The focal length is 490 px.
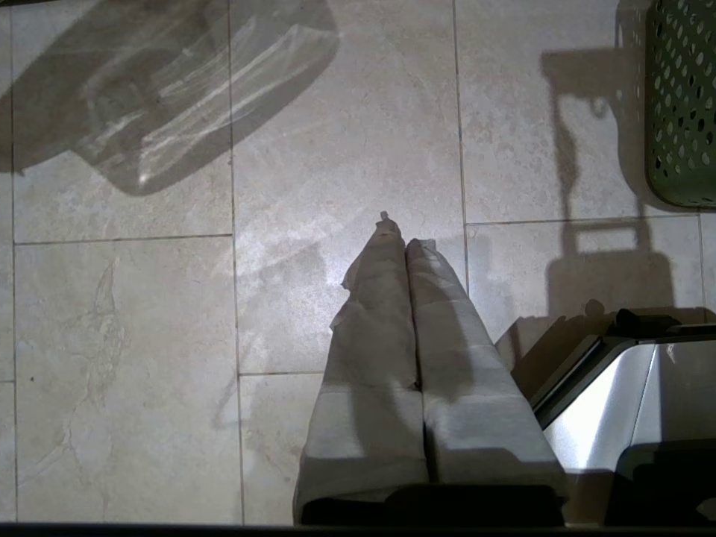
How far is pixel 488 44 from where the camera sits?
26.21 inches

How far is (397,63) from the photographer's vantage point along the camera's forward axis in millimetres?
669

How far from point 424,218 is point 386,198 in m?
0.058

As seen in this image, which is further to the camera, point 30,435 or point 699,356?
point 30,435

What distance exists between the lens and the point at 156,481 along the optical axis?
0.660 metres

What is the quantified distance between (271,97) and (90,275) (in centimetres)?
35.6

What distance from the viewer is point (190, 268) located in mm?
668

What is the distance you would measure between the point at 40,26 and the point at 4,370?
1.619 ft

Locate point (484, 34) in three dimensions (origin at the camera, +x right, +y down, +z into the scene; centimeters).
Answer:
(17.5, -32.4, 66.6)

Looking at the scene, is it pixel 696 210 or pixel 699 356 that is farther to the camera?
pixel 696 210

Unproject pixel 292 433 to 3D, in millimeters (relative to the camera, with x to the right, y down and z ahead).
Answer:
(-90, 225, 656)

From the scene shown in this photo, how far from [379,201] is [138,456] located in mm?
486

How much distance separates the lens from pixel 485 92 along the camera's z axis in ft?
2.176

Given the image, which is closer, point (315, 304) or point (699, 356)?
point (699, 356)

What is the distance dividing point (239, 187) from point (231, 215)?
0.134ft

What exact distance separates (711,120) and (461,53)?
31.8 centimetres

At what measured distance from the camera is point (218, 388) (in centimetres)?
66.1

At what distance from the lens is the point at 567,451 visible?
1.359ft

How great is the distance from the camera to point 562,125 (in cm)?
65.8

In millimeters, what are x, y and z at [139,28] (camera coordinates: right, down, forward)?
(-310, -341, 682)

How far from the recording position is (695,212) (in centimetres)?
64.7
